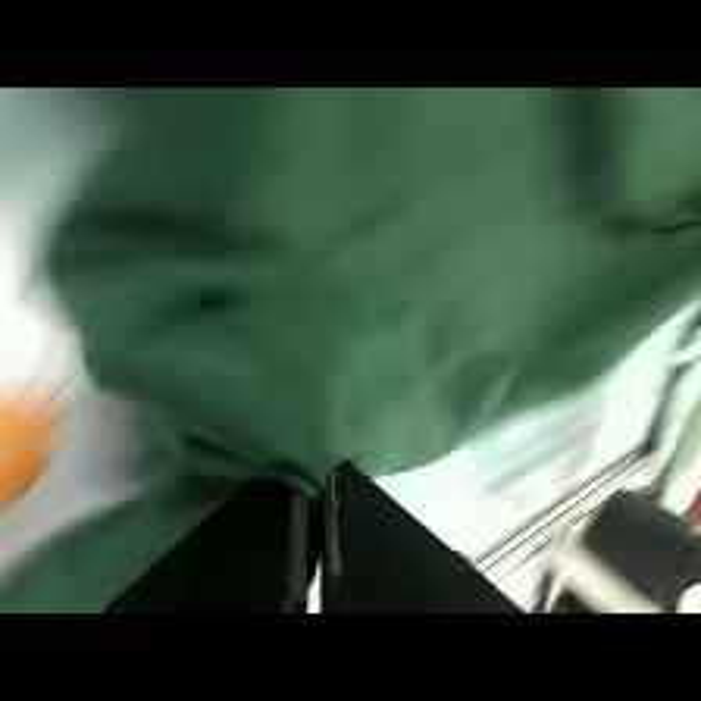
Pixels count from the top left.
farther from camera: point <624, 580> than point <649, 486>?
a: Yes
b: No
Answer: b
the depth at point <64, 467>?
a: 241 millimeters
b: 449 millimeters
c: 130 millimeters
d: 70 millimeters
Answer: a
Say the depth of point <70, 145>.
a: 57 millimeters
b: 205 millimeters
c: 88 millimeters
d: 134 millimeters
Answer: b
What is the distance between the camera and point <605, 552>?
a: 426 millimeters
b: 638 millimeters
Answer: b
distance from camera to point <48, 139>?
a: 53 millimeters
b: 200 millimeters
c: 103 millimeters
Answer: b
